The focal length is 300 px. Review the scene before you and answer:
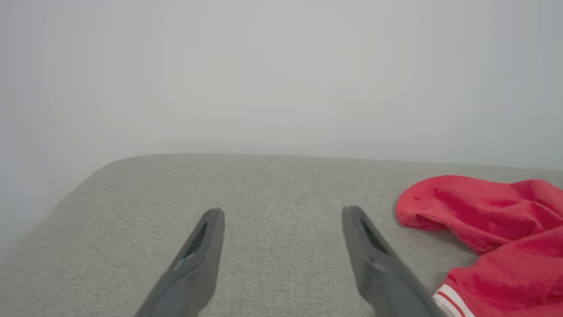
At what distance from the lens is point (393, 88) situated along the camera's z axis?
571mm

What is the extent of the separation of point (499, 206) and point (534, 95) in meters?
0.43

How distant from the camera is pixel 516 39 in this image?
20.67 inches

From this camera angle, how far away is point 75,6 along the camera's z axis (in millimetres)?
489

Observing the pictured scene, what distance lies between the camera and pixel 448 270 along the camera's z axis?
10.32 inches

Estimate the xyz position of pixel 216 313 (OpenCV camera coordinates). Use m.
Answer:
(-0.053, 0.127, 0.236)

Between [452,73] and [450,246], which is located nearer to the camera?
[450,246]

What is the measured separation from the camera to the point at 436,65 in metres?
0.55

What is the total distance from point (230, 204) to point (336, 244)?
0.14 m

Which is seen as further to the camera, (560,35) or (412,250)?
(560,35)

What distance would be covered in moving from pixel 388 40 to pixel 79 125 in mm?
614

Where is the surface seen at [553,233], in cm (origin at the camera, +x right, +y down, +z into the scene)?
(23.9, 6.6, 24.7)

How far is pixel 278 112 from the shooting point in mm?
593

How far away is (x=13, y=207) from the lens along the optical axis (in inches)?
26.41

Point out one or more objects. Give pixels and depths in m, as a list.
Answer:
- garment (551, 265): 0.231 m

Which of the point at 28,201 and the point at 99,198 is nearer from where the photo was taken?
the point at 99,198

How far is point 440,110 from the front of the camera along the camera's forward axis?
23.24 inches

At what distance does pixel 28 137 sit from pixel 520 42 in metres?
0.97
